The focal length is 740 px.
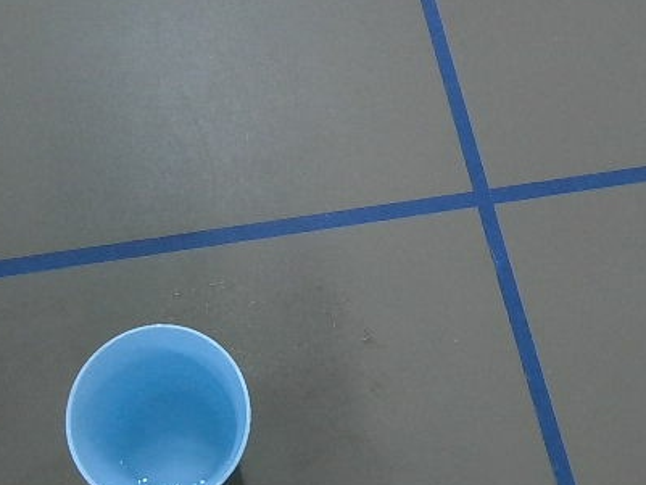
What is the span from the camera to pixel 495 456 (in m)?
0.398

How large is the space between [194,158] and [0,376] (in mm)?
163

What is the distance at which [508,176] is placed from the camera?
45.9 centimetres

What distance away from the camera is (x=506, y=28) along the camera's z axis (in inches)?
19.60

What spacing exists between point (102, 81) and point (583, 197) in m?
0.302

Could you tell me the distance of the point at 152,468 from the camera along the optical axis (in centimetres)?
36.9

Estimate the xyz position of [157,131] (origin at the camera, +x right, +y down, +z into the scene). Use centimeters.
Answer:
(-10.0, -6.7, 44.5)

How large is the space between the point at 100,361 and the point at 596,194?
31.0 cm

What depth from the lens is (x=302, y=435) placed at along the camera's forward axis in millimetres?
391

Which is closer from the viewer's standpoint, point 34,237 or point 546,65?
point 34,237

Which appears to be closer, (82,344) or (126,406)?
(126,406)

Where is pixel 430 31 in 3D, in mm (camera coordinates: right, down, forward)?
(70, -137, 491)

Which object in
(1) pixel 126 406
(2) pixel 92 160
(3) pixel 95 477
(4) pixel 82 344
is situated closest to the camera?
(3) pixel 95 477

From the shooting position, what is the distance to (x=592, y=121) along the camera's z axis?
479mm

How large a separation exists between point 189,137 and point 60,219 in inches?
3.54

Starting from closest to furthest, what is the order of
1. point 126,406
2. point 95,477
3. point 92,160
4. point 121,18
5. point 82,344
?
1. point 95,477
2. point 126,406
3. point 82,344
4. point 92,160
5. point 121,18

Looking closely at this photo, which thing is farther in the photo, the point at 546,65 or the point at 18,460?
the point at 546,65

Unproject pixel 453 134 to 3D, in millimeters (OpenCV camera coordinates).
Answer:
(80, -67, 465)

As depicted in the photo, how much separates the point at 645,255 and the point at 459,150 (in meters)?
0.125

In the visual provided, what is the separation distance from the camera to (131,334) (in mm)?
317

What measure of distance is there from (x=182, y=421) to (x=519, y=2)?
13.69 inches

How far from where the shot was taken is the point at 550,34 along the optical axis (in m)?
0.500

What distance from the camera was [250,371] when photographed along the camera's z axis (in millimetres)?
400
